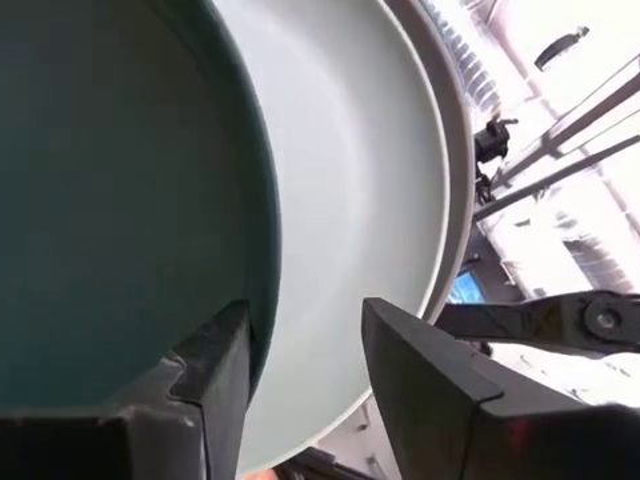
to reach the large pale blue plate at pixel (355,174) the gripper should move how much each direction in its frame Answer: right by 2.9 cm, up by 2.0 cm, forward by 9.3 cm
